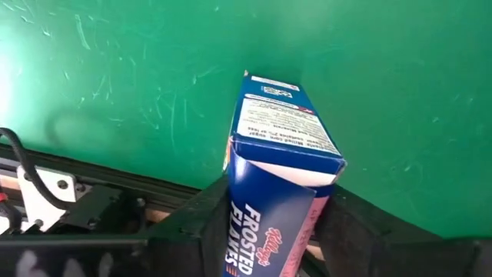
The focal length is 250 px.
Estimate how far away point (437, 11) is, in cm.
16.0
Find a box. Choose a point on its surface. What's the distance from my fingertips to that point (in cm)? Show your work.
Where the fingertips would meet: pixel (271, 184), depth ≈ 11.0 cm
Box: pixel (286, 162), depth ≈ 7.3 cm
Ahead = object depth - fingertip depth = 7.3 - 11.0 = -3.7 cm
Right of the fingertips ≈ 0.1 cm
Down from the fingertips ≈ -1.3 cm
Straight-line distance = √(ahead² + right² + down²) = √((-3.7)² + 0.1² + (-1.3)²) = 3.9 cm
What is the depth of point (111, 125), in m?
0.207
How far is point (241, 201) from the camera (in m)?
0.081
